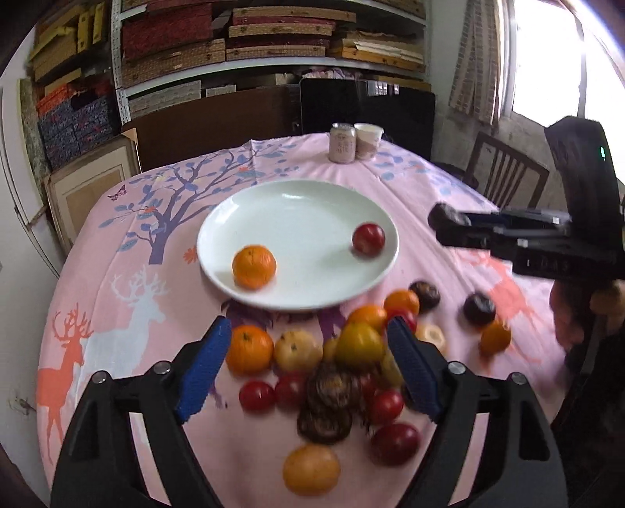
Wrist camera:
### Moving the dark brown fruit at column 428, row 293 away from the photo's centre by pushing: which side is the pusher on, left or right?
left

### Suppose someone pokes the dark brown fruit at column 428, row 293 so it slides left in the picture; does it go away from the centre or toward the centre of the frame?
toward the centre

### In OpenGL-style texture coordinates with v = 0 at the bottom of the image, which has the greater v, the dark red tomato at column 395, row 443 or the dark brown fruit at column 428, row 293?
the dark brown fruit

